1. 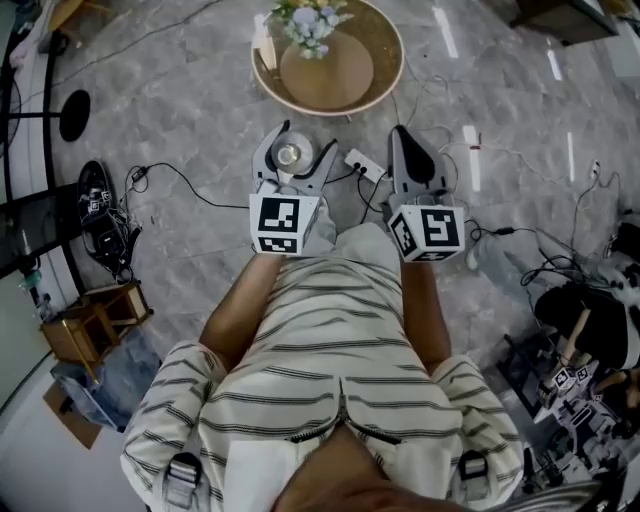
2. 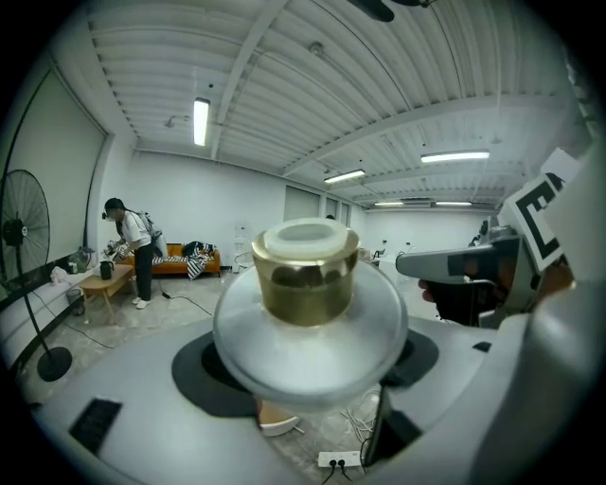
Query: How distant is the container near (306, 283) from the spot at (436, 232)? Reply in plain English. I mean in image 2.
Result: That's roughly 22.5ft.
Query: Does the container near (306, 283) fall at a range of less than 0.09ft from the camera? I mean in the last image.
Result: no
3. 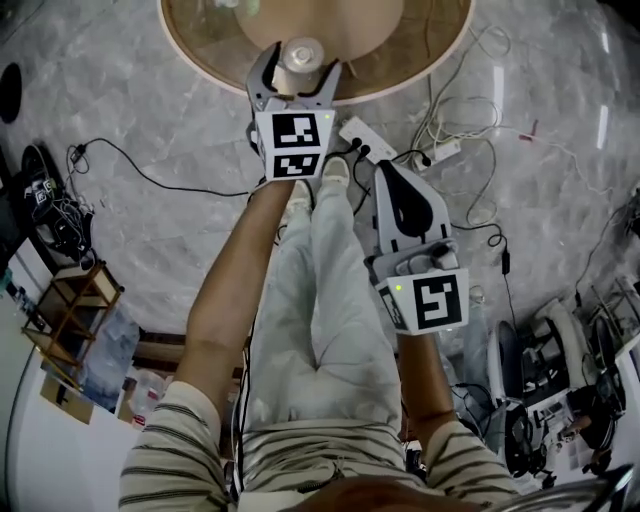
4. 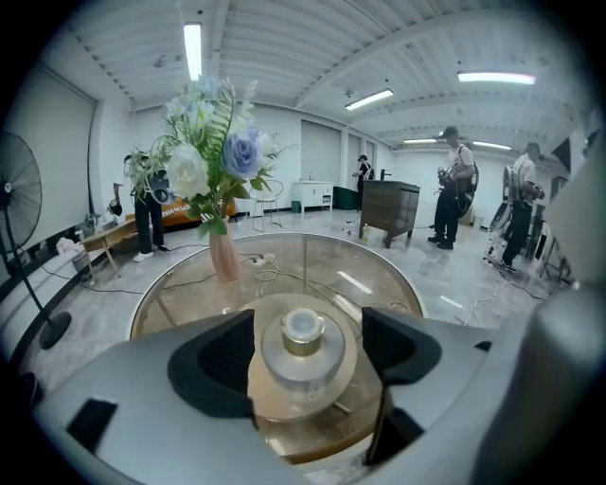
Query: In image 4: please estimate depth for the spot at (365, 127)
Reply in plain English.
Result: About 12.6ft.
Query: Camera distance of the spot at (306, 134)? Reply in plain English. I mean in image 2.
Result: I'd say 7.2ft.
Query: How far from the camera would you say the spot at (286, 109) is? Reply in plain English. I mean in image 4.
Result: It's 9.1ft away.
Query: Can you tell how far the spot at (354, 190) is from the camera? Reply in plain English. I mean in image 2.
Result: Estimated at 16.7ft.
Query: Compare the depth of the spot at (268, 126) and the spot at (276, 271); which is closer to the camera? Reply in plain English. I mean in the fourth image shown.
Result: The spot at (276, 271) is nearer.
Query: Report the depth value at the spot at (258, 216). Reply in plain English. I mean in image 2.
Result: About 12.1ft.
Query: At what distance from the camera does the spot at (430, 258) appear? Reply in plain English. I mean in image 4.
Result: 4.2ft.
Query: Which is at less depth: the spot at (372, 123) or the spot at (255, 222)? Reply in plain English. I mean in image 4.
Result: The spot at (255, 222) sits closer.
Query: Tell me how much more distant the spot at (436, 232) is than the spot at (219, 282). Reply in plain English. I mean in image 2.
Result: About 6.8ft further away.
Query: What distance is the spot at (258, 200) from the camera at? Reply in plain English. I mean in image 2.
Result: I'd say 11.9ft.
